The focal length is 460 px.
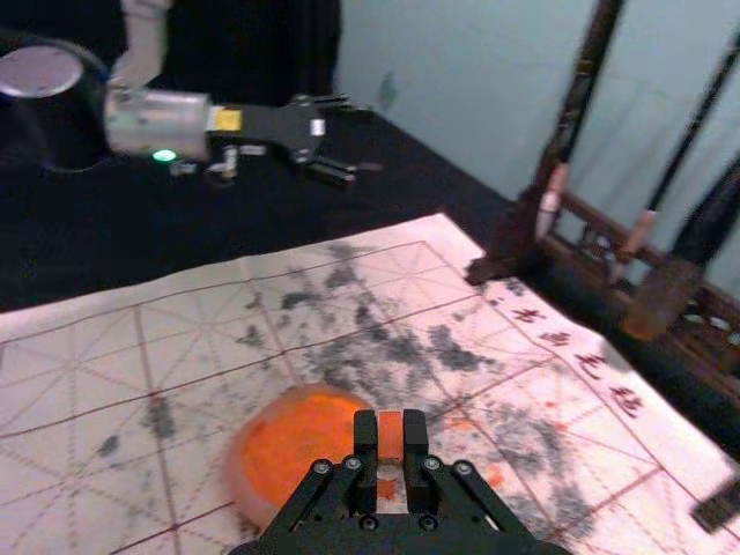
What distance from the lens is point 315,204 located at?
55.3cm

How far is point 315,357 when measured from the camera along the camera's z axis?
360 mm

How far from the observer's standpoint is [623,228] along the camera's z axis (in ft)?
1.120

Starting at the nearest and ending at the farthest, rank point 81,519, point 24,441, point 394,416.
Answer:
point 394,416
point 81,519
point 24,441

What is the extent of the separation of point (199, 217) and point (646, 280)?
435mm

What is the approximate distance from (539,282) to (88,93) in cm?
42.8

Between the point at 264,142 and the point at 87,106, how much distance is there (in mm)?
135

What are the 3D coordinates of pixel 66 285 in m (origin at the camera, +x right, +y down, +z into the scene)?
(-0.272, 0.007, 0.409)

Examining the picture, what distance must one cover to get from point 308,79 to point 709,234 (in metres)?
0.845

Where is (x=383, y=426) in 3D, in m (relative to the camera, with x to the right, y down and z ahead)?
(0.005, 0.050, 0.152)

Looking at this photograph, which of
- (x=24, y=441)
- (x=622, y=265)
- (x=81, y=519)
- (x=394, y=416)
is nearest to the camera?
(x=394, y=416)

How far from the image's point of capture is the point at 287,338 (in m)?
0.373

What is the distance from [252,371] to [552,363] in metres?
0.235

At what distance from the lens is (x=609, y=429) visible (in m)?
0.318

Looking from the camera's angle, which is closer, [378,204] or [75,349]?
[75,349]

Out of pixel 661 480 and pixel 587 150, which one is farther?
pixel 587 150

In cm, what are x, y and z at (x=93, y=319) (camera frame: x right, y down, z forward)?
(-22.8, 3.5, 37.6)

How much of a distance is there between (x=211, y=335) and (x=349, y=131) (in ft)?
1.613

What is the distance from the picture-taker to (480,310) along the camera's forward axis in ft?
1.376

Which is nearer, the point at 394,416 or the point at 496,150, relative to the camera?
the point at 394,416

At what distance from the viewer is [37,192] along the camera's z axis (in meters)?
0.539

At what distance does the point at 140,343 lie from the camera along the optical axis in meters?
0.358

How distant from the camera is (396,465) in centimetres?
14.9
